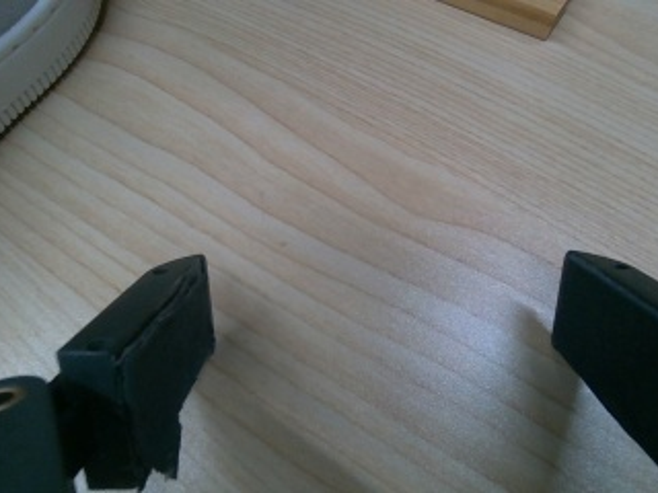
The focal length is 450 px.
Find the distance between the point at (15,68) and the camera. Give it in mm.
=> about 133 mm
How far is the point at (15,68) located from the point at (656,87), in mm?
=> about 201 mm
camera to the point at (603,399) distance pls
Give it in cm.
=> about 7.5 cm
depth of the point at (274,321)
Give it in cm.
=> about 10.8 cm
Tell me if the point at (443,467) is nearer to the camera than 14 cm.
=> yes
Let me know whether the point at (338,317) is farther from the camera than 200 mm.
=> no
